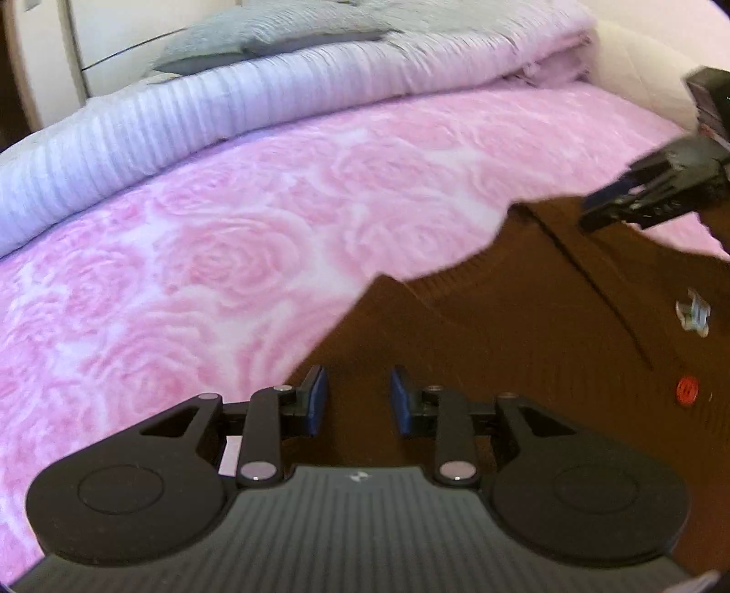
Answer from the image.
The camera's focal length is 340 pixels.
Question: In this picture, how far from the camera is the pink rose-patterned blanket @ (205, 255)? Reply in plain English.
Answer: About 10.3 inches.

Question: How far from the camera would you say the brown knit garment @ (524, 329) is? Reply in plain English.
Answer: Close to 7.4 inches.

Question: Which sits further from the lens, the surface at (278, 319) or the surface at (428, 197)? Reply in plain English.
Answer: The surface at (428, 197), by depth.

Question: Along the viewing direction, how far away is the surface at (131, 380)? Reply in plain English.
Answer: That's 7.0 inches.

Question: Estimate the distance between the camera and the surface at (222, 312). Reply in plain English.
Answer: It's 8.5 inches away.

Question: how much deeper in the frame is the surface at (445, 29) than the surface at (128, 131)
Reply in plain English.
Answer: Something like 12.4 inches.

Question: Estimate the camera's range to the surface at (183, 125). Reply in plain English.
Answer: Depth: 14.4 inches.

